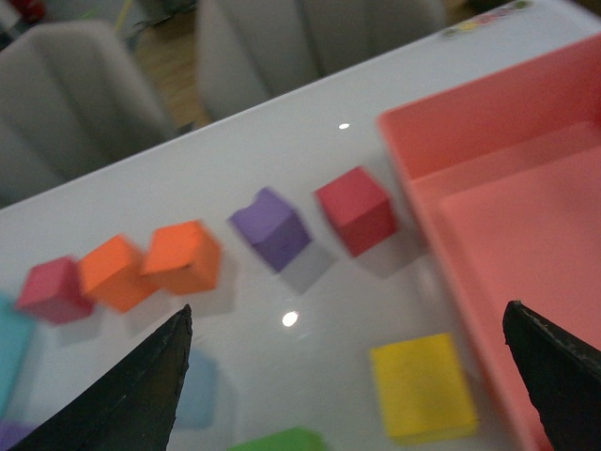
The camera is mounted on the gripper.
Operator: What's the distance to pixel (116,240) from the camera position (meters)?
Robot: 0.455 meters
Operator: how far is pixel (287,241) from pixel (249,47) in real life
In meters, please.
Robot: 0.538 meters
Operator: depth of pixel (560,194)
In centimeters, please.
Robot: 37.7 centimeters
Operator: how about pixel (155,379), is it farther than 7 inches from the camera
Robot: no
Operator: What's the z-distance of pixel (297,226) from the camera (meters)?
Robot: 0.407 meters
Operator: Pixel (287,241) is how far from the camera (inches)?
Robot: 16.1 inches
